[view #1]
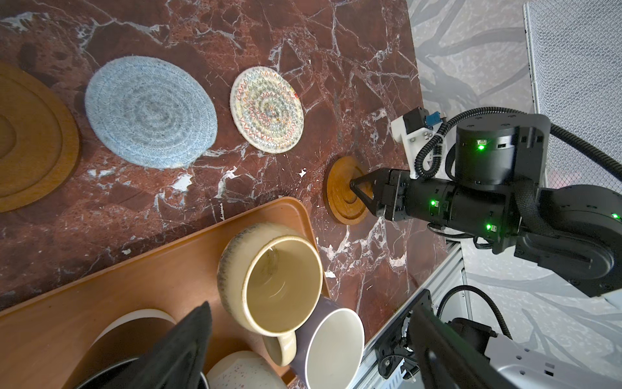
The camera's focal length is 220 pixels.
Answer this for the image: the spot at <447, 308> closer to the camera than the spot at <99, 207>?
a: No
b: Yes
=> a: No
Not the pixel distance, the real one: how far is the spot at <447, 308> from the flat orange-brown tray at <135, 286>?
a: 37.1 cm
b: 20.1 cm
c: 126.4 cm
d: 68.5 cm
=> d: 68.5 cm
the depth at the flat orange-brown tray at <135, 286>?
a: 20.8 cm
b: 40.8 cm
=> a: 20.8 cm
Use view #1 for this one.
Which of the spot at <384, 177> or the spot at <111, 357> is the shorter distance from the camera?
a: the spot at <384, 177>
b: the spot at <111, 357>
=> b: the spot at <111, 357>
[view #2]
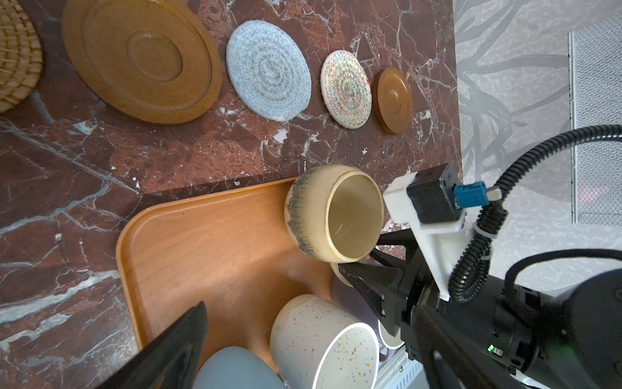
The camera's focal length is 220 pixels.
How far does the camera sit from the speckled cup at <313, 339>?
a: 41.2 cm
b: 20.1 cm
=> b: 20.1 cm
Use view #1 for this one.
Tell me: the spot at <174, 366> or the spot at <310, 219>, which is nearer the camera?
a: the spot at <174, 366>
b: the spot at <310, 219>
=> a: the spot at <174, 366>
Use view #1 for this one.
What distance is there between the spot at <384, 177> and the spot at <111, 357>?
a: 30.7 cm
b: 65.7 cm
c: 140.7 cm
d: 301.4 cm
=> a: 30.7 cm
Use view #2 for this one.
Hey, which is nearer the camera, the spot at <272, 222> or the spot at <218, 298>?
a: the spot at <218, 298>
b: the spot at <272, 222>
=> a: the spot at <218, 298>
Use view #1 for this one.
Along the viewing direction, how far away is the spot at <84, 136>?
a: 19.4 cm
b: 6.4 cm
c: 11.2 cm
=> a: 19.4 cm
